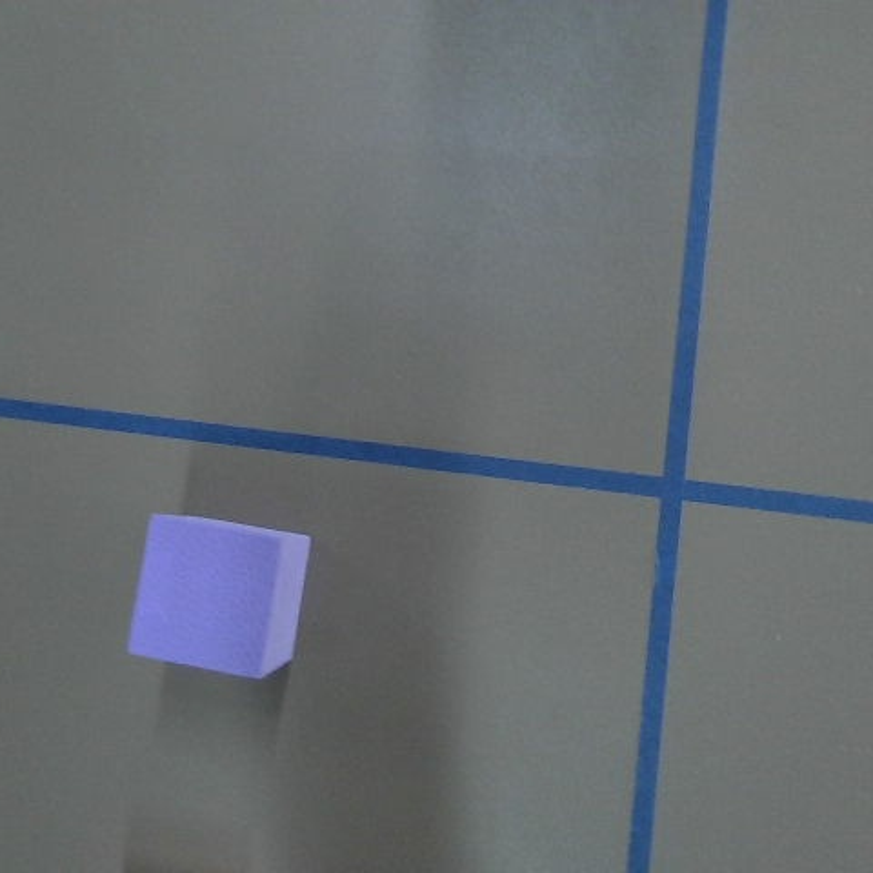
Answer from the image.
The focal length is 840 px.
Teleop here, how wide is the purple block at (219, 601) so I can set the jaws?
about 7.7 centimetres
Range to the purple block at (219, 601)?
about 36.2 centimetres
